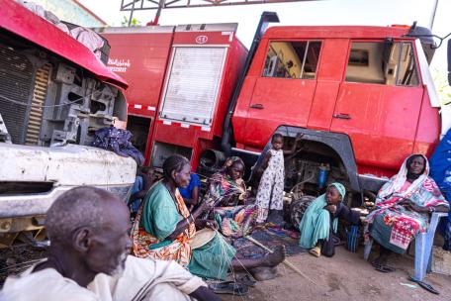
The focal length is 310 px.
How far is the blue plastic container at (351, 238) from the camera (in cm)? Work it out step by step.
Edge pixels: (353, 225), (353, 252)
Physical size ≈ 34.0 cm
Size in pixels = 252 − 225 = 27 px
Depth = focal length × physical size / size in pixels = 310 × 34.0 / 27 = 390.4 cm
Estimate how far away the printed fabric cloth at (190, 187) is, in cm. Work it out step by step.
Edge pixels: (198, 176), (182, 197)
Physical size ≈ 31.7 cm
Size in pixels = √((198 − 182)² + (197 − 176)²) = 26 px
Depth = focal length × physical size / size in pixels = 310 × 31.7 / 26 = 378.0 cm
